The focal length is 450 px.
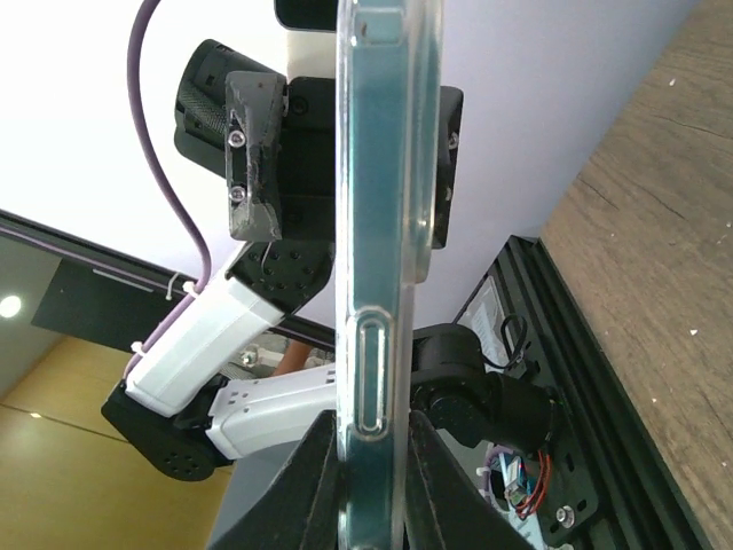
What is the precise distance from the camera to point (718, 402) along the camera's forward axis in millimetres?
272

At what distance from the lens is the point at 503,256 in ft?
2.142

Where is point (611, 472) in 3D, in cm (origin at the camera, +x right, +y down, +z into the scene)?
(18.2, 14.5, 32.5)

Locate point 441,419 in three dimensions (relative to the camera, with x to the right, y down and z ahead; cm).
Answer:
(6.5, 12.1, 37.4)

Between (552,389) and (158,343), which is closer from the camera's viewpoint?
(158,343)

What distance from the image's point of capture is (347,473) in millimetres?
68

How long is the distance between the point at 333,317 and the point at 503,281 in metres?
0.288

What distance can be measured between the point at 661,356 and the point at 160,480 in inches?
146.65

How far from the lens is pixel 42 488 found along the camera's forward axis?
9.935ft

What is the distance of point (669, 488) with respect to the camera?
283mm

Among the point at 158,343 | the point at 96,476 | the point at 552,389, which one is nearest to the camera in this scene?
the point at 158,343

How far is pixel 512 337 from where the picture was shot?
1.751 ft

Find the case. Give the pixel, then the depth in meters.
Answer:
(384, 229), 0.058 meters

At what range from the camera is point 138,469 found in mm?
3284

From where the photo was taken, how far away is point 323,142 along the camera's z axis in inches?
7.49

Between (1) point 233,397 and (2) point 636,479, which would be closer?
(2) point 636,479

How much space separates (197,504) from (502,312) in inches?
135.54

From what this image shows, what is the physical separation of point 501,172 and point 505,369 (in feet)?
0.871
